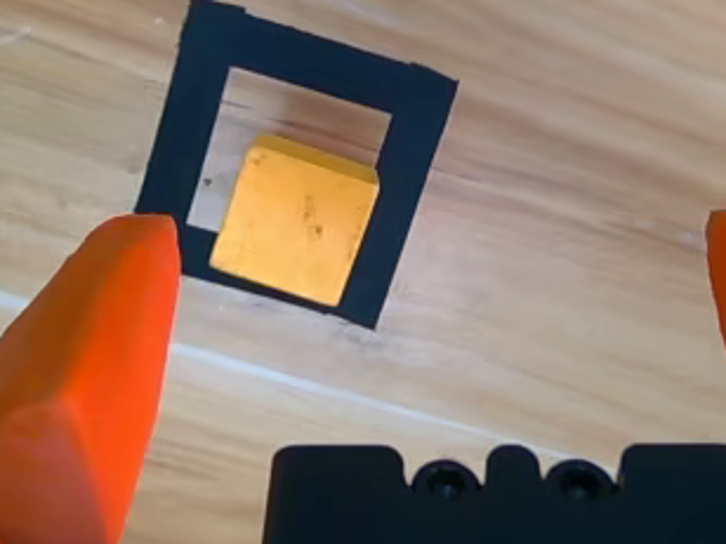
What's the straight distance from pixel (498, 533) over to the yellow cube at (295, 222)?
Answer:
around 204 millimeters
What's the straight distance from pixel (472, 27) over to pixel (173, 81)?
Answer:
around 113 millimeters
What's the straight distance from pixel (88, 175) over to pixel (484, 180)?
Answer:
around 150 millimeters
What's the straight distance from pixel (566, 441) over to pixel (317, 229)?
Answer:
around 164 millimeters
